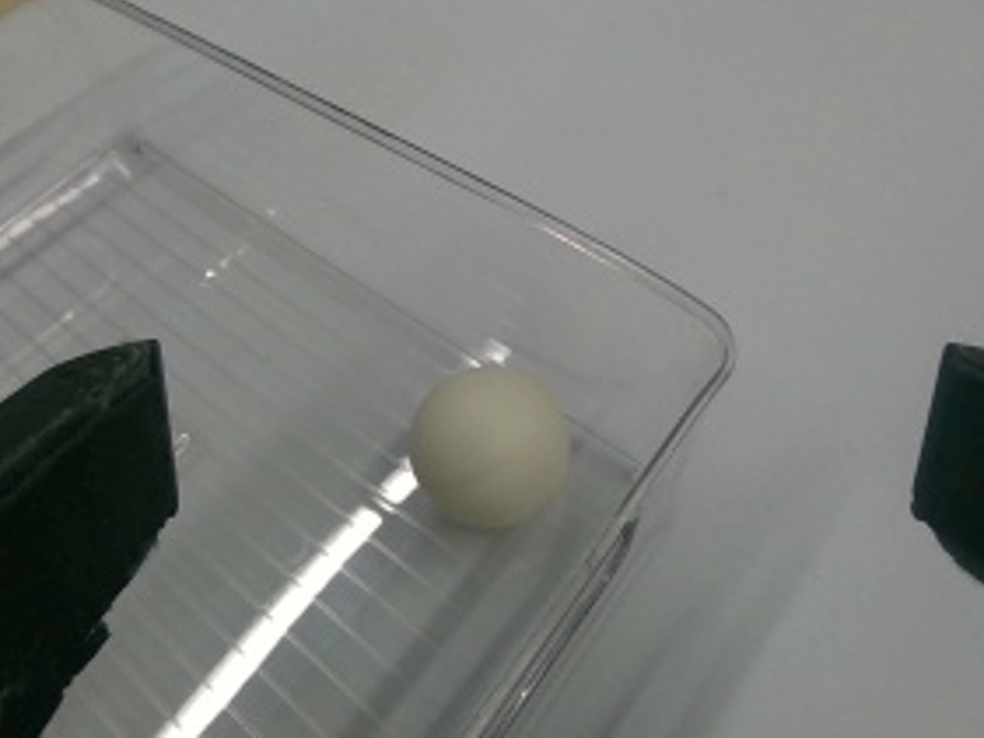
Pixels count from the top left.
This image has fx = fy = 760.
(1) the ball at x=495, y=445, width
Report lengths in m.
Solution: 0.041
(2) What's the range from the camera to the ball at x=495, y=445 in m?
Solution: 0.180
